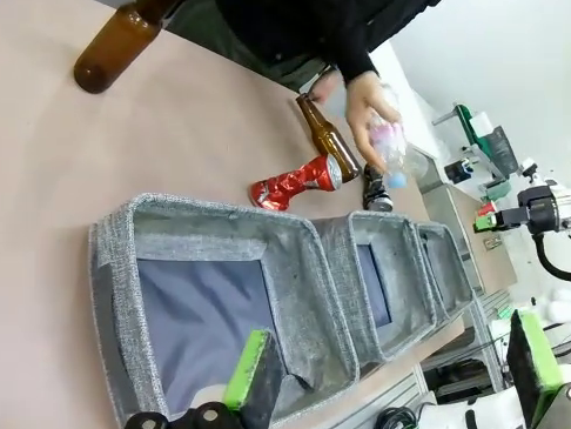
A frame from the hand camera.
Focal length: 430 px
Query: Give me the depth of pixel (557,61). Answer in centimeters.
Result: approximately 266.6 cm
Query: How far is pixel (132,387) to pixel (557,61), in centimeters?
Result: approximately 348.5 cm
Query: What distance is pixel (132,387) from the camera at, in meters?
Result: approximately 0.323 m
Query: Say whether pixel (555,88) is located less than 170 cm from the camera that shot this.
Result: no
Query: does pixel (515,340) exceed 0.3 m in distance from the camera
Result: no
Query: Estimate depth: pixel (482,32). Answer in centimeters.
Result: approximately 234.2 cm
